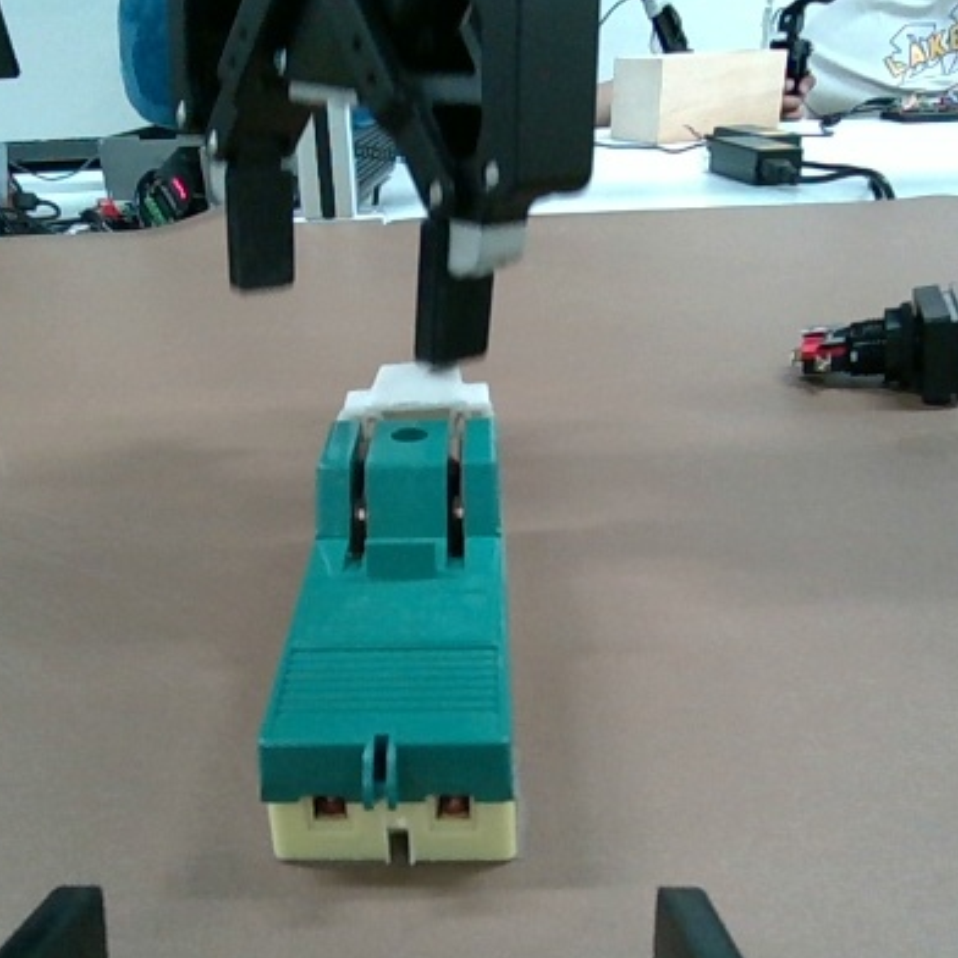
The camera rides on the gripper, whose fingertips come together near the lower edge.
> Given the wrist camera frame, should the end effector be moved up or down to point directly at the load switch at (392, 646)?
up
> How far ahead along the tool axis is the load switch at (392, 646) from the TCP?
0.021m
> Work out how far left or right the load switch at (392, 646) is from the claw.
right by 0.001m
